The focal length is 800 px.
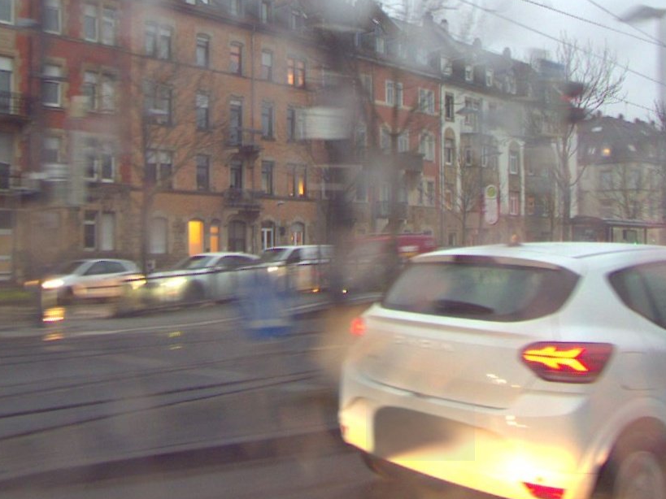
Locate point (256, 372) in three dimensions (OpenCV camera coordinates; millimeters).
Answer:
(-644, 977, 6637)

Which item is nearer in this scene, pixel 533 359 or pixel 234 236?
pixel 533 359

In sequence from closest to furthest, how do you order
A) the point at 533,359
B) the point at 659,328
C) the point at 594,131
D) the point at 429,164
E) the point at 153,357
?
the point at 533,359 → the point at 659,328 → the point at 153,357 → the point at 594,131 → the point at 429,164

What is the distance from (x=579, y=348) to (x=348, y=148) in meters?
3.38

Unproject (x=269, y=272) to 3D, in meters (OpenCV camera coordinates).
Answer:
(-0.54, 0.18, 6.69)

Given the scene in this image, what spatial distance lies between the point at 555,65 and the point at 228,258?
4.81m

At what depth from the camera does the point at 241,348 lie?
6.65 meters

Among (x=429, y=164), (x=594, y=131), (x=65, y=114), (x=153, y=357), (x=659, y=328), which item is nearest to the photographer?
(x=659, y=328)

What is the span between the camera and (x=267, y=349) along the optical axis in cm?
667

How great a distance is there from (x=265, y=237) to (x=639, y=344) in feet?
10.5

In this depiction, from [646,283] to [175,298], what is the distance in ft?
12.1

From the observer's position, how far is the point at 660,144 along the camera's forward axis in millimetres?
11289

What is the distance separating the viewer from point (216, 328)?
6.63 m

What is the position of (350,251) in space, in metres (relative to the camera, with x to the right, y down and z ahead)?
(0.12, 0.01, 6.63)

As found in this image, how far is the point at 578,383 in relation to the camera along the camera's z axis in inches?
156

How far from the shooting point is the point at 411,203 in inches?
2484

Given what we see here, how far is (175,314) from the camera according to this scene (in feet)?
21.8

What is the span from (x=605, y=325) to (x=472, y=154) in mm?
65205

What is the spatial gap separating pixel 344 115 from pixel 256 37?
3.22 feet

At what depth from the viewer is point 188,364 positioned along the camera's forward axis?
21.7 feet

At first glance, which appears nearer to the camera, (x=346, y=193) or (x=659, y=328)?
(x=659, y=328)

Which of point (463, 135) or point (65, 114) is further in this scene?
point (463, 135)

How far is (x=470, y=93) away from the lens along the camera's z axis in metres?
69.7
